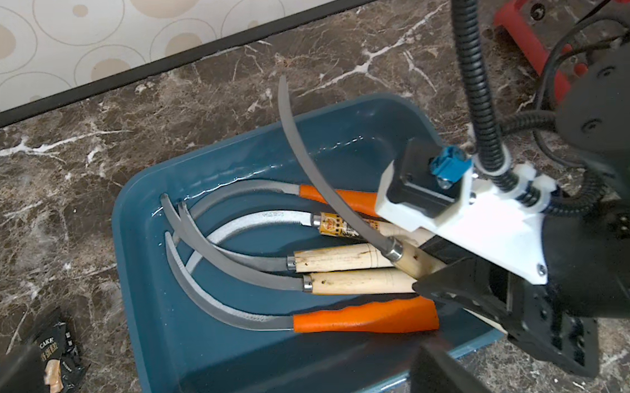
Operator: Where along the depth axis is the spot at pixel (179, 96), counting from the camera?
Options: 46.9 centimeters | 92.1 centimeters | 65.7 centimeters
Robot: 46.9 centimeters
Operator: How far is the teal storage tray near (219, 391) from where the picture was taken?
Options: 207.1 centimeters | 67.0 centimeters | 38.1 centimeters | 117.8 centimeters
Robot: 38.1 centimeters
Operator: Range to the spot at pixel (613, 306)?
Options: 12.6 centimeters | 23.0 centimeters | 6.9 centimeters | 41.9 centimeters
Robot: 23.0 centimeters
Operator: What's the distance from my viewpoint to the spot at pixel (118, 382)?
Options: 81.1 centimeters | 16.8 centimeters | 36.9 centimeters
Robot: 36.9 centimeters
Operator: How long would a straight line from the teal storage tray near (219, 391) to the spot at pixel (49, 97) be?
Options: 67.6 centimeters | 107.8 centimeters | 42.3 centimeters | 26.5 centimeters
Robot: 42.3 centimeters
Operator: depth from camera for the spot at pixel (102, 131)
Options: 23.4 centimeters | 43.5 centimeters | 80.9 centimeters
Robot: 43.5 centimeters
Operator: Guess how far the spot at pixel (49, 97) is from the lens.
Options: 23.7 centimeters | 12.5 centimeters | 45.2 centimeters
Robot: 45.2 centimeters
